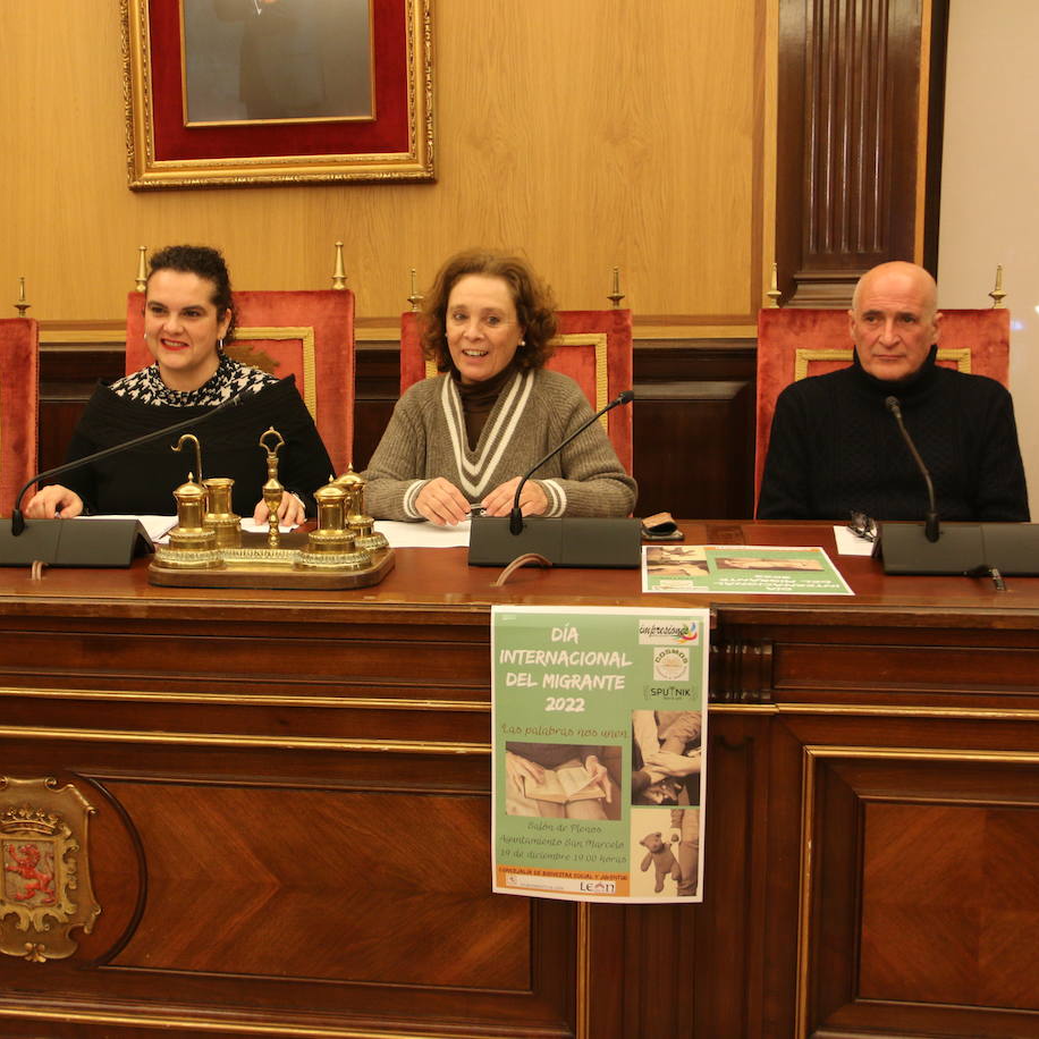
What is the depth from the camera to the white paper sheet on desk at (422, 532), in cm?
198.8
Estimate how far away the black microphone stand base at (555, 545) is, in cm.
169.1
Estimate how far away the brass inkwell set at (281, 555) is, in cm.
159.1
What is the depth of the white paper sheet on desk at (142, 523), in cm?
207.0
